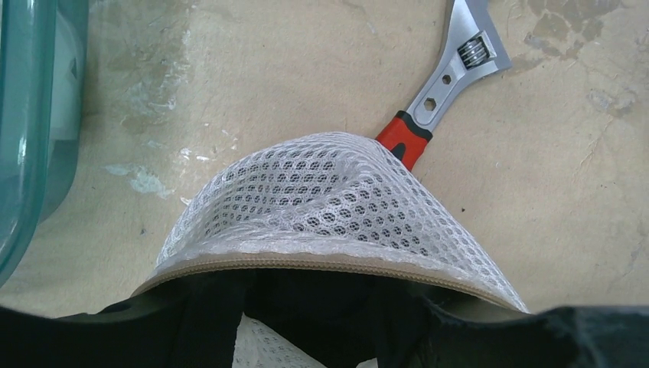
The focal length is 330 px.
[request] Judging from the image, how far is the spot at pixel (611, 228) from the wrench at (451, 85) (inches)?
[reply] 7.3 in.
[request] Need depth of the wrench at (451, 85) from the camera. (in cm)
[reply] 22.4 cm.
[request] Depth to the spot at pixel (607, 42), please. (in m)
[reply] 0.256 m.
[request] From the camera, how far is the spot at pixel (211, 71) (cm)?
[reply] 20.7 cm.
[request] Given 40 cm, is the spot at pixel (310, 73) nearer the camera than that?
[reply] Yes.
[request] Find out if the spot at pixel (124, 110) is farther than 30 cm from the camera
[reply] No.
